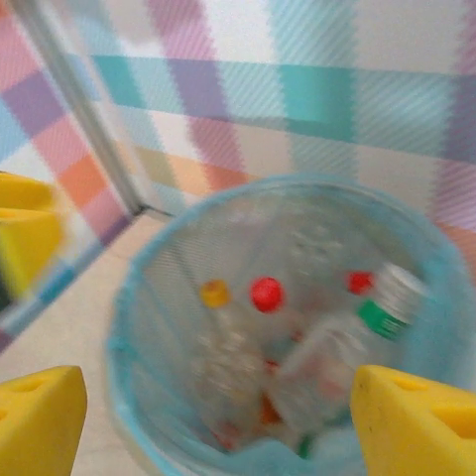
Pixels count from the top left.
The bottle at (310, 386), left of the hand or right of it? Right.
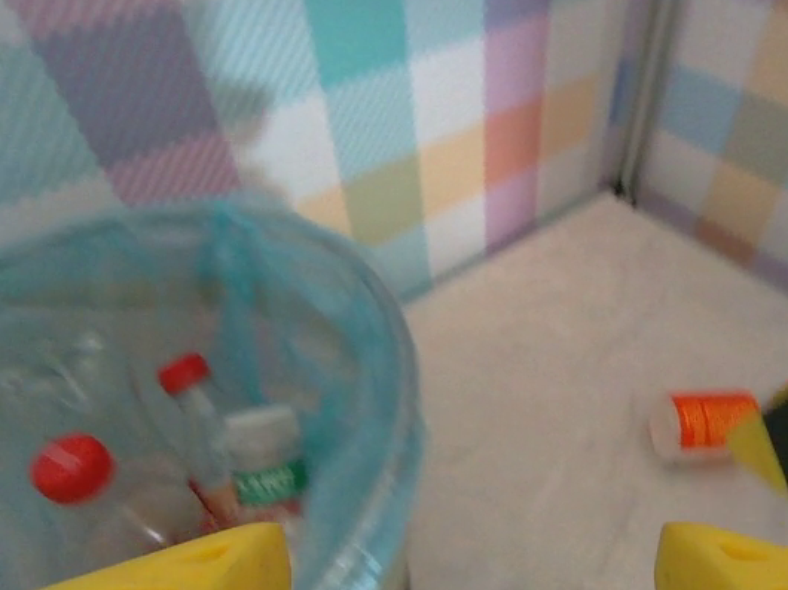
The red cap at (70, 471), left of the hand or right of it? Left.
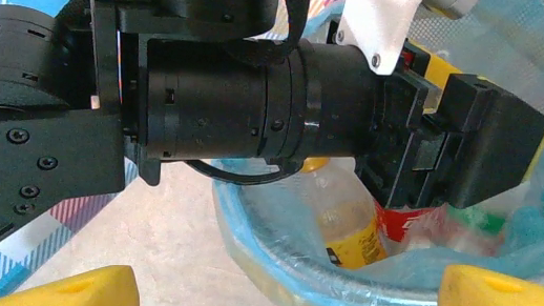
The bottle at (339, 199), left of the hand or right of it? Right.
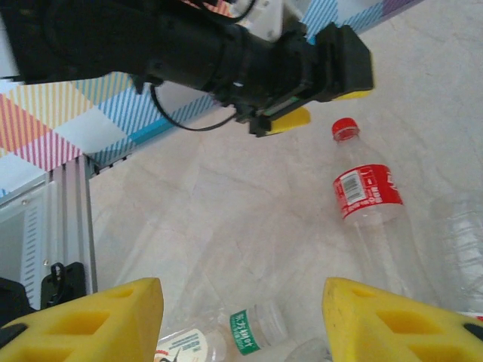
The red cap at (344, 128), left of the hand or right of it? Right.
